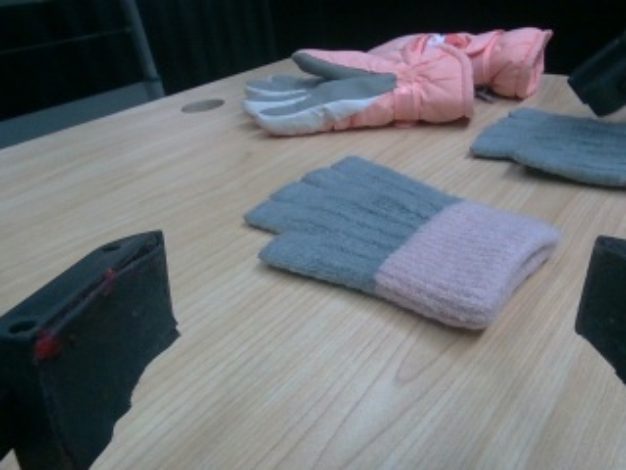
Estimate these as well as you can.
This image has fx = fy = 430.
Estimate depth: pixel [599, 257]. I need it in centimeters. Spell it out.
Eight centimetres
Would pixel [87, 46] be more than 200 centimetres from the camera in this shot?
No
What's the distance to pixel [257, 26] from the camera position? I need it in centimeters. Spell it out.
One hundred seventy centimetres
